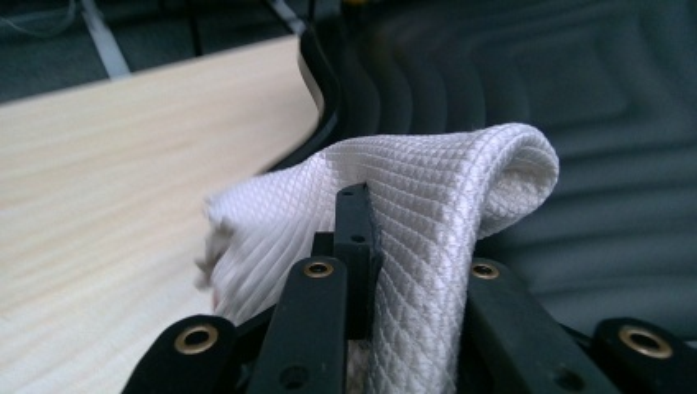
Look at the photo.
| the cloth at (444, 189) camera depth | 3.1 inches |
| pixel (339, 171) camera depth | 6.0 inches |
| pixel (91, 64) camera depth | 49.6 inches |
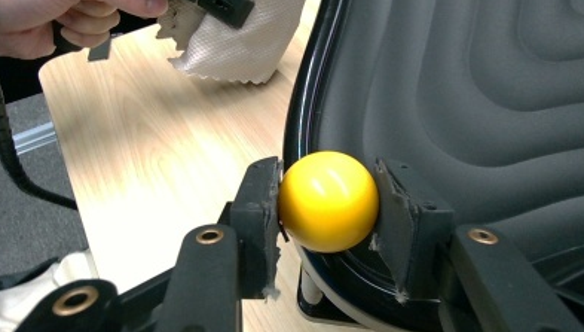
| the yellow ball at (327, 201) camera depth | 3.5 inches |
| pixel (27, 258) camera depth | 37.7 inches |
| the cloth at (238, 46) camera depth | 10.8 inches |
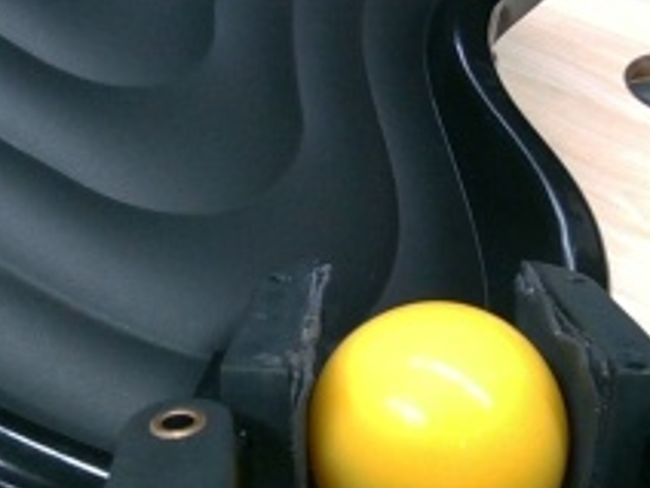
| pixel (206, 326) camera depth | 3.9 inches |
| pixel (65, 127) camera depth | 5.5 inches |
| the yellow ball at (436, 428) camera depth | 2.7 inches |
